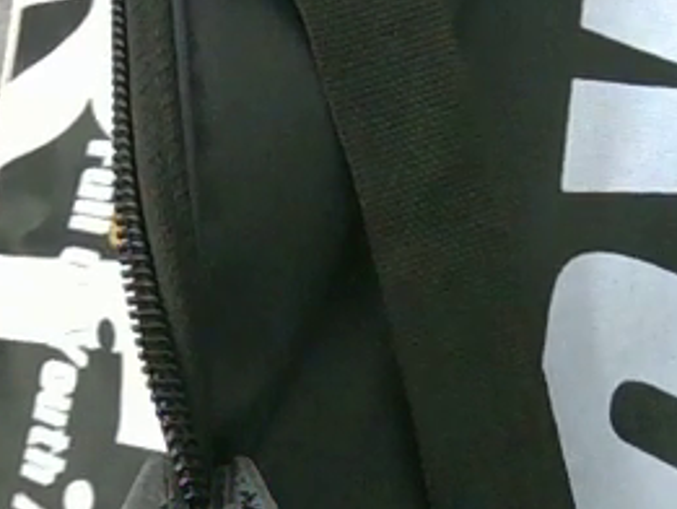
1. is point [574, 232] further away than 60 centimetres from cam
Yes or no?
No.
2. Estimate the real-world distance between point [35, 198] and point [416, 45]. [centimeters]
22.7
3. is point [73, 383] further away than 60 centimetres from cam
Yes or no?
No.
4. Work out how far point [429, 112] is from point [60, 138]. [centimeters]
22.0
5. distance camera point [429, 112]
[centimeters]
17.8
6. Check if point [60, 138] is closer to camera than point [281, 227]. Yes or no?
No.
7. Check: point [416, 45] nearer than 8 centimetres to camera? Yes or no?
No.
8. Looking at this photo, what's the depth of point [35, 198], in centimeters?
37.3
